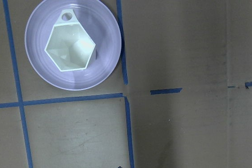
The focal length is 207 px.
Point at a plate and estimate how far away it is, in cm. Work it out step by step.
Pixel: (106, 68)
Endpoints: (25, 45), (121, 45)
Size in pixels = 121 - 25 = 96 px
Real size: about 19.9 cm
Depth = focal length * real size / size in pixels = 207 * 19.9 / 96 = 42.9 cm
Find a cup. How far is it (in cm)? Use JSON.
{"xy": [70, 47], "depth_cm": 44.8}
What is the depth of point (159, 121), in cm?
49.0
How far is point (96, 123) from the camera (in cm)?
48.4
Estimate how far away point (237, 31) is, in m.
0.47
